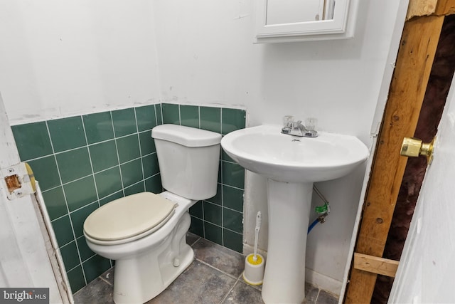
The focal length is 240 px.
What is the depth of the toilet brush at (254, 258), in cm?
129.3
